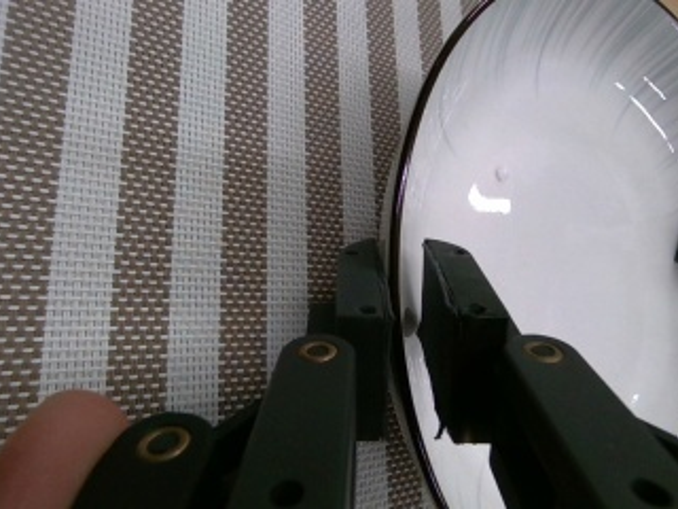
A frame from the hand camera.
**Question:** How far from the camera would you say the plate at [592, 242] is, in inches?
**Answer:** 6.3

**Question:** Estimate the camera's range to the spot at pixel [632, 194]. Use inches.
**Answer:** 6.7

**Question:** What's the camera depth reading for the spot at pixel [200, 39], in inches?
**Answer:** 4.7

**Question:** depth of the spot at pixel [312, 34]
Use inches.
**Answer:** 5.4

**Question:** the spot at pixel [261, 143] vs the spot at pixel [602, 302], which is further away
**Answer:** spot at pixel [602, 302]

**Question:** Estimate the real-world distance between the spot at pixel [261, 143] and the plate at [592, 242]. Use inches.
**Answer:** 4.8

